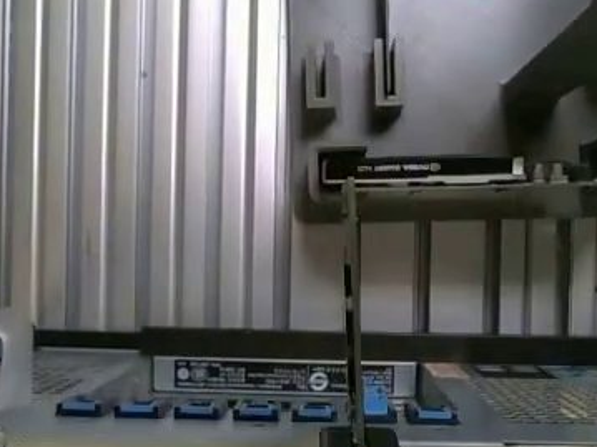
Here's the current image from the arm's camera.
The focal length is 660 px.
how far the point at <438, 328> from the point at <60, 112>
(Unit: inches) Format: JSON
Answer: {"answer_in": 9.7}
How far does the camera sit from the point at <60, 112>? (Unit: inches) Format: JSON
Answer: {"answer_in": 14.8}
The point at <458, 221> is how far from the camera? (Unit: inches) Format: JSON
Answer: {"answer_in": 14.6}
